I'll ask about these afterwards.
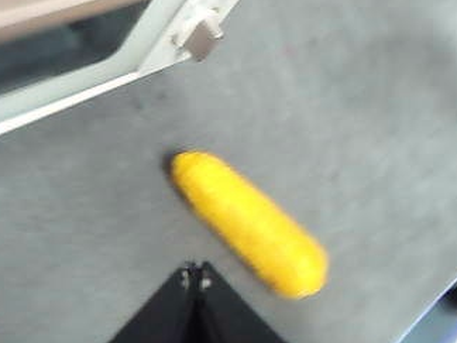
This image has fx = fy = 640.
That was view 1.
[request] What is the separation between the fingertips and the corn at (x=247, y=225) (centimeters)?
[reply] 32.1 centimeters
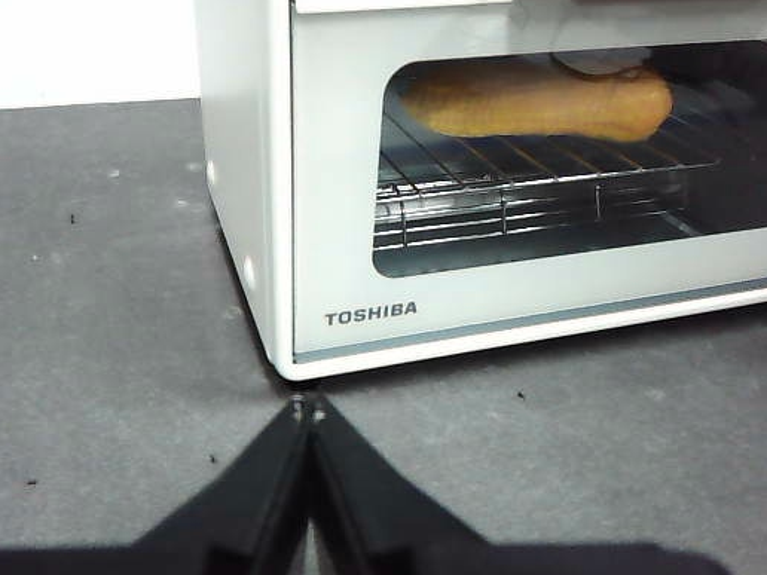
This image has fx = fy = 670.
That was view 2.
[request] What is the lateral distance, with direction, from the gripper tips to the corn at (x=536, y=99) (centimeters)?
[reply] Right 11.0 centimeters
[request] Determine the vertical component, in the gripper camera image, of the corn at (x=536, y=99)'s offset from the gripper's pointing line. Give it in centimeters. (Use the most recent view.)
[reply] Up 3.8 centimeters
